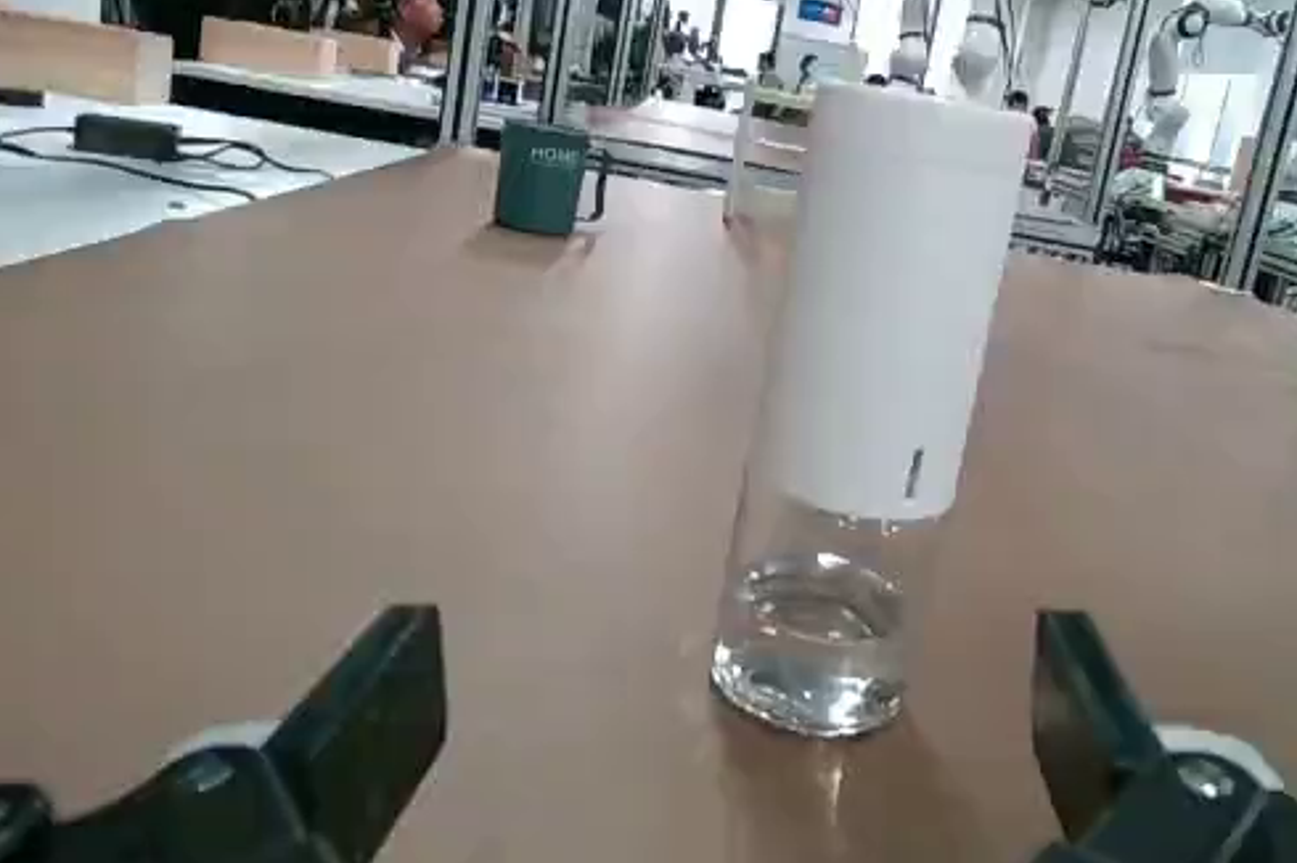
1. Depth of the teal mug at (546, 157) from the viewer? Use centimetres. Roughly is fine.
93 cm
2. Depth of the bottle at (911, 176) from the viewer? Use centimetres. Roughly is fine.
25 cm
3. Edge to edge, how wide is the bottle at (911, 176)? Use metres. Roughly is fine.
0.06 m
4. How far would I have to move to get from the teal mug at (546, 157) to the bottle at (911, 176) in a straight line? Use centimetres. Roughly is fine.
74 cm
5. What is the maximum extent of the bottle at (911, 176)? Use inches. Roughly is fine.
7 in
